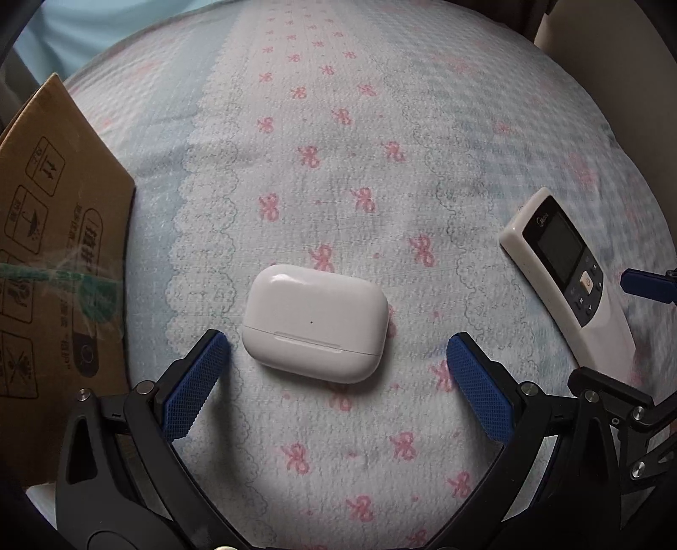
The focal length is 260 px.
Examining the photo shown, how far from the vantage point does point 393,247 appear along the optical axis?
0.12 meters

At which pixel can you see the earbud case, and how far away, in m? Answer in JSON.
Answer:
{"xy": [315, 323], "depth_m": 0.092}

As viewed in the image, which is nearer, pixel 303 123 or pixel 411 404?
pixel 411 404

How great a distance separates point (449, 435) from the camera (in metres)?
0.09

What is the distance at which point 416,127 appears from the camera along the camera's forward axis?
0.467 ft

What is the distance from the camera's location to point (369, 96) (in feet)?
0.50

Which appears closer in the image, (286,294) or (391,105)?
(286,294)

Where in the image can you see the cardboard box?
(55, 262)

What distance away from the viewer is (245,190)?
12.7cm

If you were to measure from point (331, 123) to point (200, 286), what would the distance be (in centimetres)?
11.6

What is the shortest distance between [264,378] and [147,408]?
0.172 ft

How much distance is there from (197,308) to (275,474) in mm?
83

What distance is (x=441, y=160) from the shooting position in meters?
0.13

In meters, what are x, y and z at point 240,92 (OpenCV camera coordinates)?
(-0.072, -0.123, 0.153)

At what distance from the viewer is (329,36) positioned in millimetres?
191

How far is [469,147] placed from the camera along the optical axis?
140 mm

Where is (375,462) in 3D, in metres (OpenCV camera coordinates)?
(0.016, 0.085, 0.084)

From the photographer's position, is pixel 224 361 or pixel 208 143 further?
pixel 208 143

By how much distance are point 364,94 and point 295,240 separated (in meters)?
0.12
